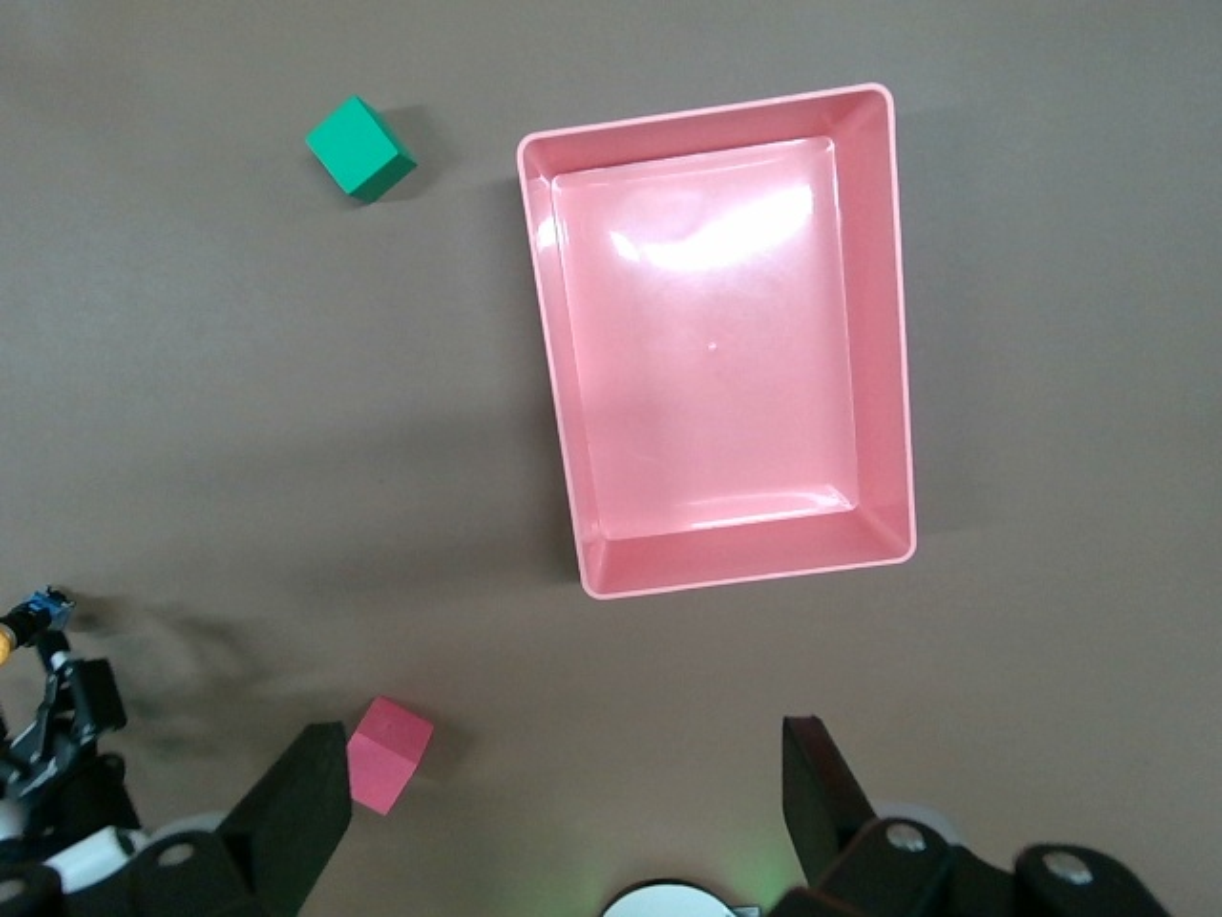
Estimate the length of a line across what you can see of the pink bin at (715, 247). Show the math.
Actual span ≈ 32.4 cm
Edges: (702, 112), (768, 575)
Span in the image = √((768 - 702)² + (575 - 112)²) = 468 px
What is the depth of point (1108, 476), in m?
0.611
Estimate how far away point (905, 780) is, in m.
0.680
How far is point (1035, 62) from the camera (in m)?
0.540
